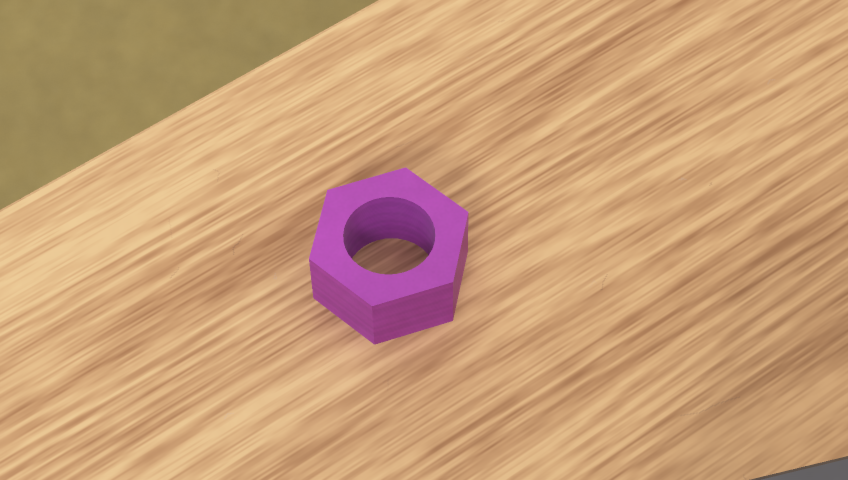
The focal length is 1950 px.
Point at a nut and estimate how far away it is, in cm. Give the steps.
Position in the image: (387, 217)
Opposite edges: (370, 340), (407, 169)
Size in the image = √((407 - 370)² + (340 - 169)²) = 175 px
True size ≈ 4.0 cm
Depth = focal length · true size / size in the image = 1950 · 4.0 / 175 = 44.6 cm
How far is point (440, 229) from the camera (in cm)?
42.9
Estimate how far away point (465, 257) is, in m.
0.442
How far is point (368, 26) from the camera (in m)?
0.482
